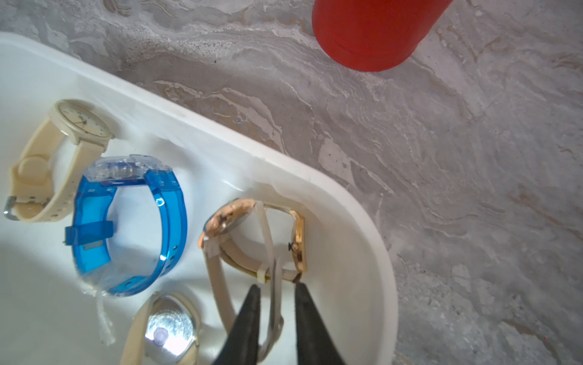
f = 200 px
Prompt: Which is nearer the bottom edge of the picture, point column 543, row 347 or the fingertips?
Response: Point column 543, row 347

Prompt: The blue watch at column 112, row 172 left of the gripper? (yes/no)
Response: Yes

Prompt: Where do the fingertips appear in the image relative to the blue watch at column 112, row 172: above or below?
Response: Below

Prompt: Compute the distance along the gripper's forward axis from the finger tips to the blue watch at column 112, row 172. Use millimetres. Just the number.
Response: 40

